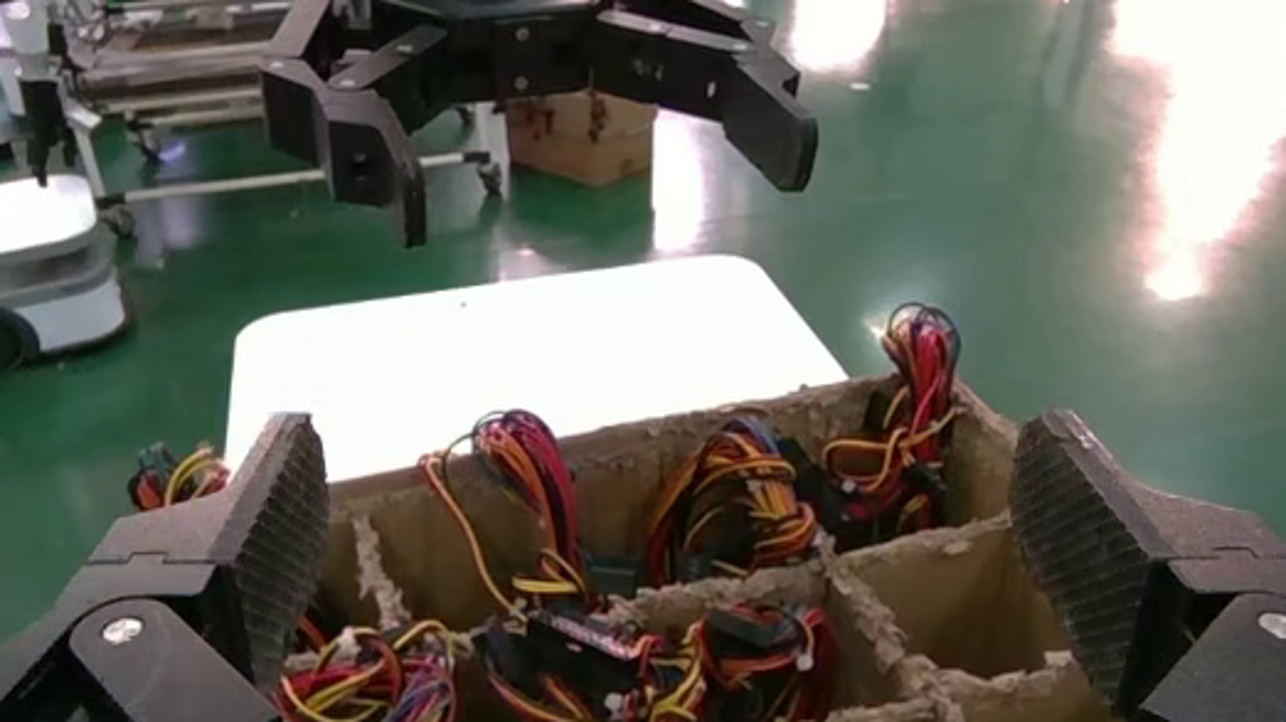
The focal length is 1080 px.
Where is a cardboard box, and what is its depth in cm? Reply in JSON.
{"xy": [575, 134], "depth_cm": 311.7}
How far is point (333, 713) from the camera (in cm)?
38.4
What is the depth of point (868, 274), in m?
2.740
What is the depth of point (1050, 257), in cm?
279.1
